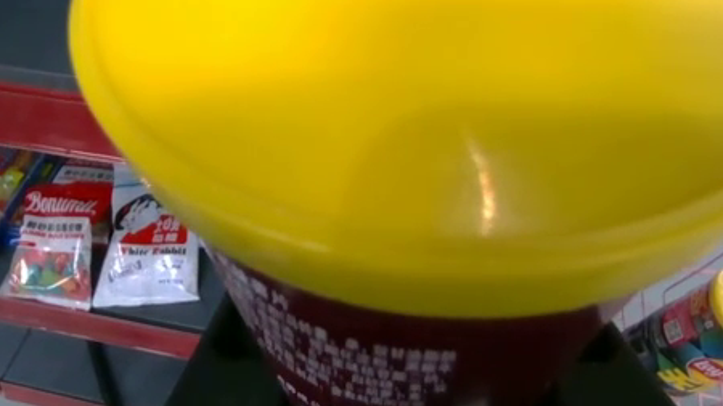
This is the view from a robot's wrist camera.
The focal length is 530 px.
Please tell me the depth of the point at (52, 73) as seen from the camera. ~31.0 centimeters.
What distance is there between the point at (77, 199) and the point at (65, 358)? ~50.1 centimeters.
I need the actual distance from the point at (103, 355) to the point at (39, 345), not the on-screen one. ~13.9 centimeters.
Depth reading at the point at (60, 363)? ~103.3 centimeters.
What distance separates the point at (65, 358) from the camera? ~103.8 centimeters.
